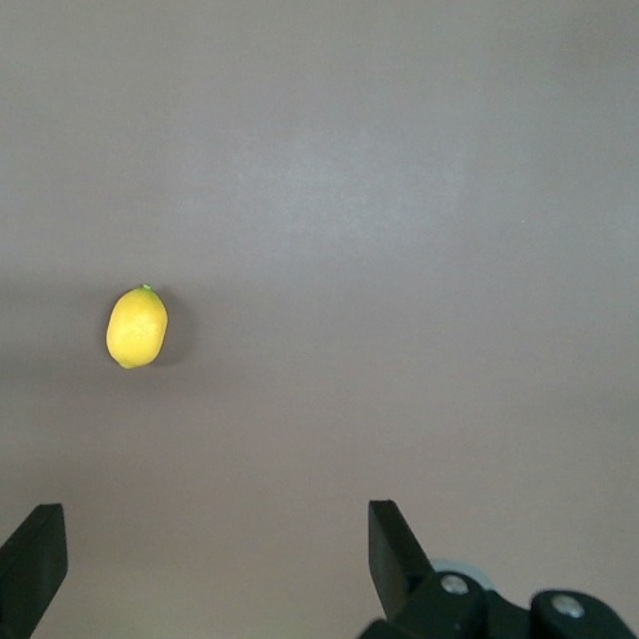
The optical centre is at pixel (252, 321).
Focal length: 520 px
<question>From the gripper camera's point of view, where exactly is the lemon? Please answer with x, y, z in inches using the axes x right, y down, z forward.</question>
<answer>(-4.7, -0.1, 21.2)</answer>
